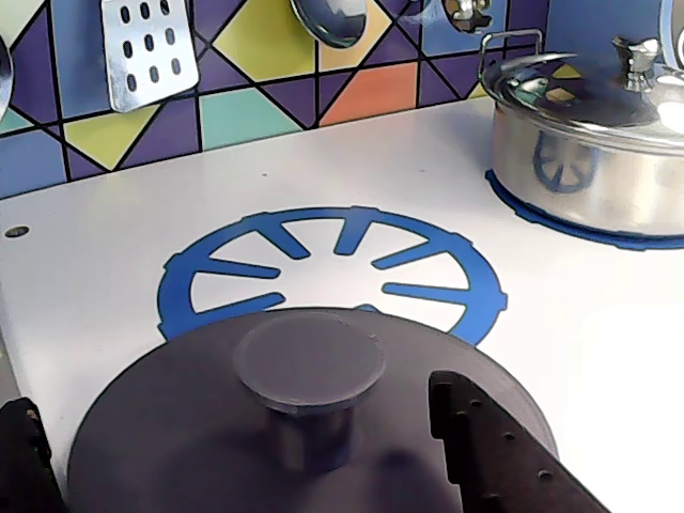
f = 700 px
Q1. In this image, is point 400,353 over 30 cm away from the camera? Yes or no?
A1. no

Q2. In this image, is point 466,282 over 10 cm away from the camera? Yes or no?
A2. yes

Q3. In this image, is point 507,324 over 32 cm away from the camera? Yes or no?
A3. no

